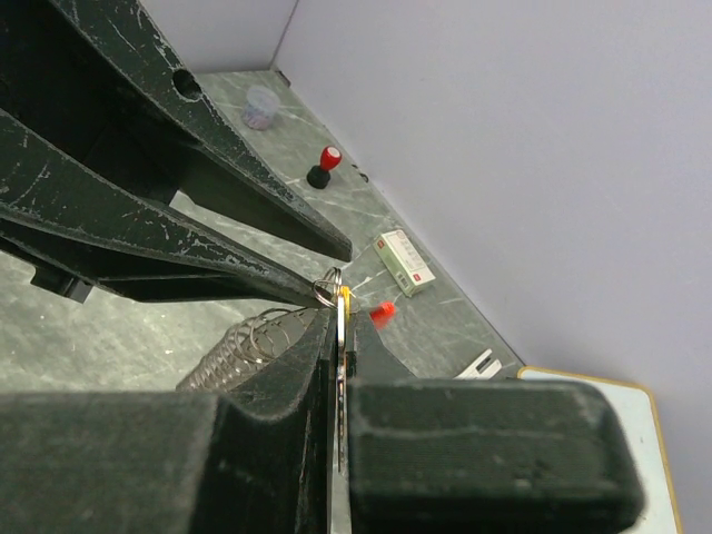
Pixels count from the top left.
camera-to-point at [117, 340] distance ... 48.9 cm
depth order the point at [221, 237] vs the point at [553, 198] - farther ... the point at [553, 198]
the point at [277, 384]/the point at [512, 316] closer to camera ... the point at [277, 384]
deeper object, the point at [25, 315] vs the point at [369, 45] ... the point at [369, 45]
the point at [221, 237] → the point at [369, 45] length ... 76.0 cm
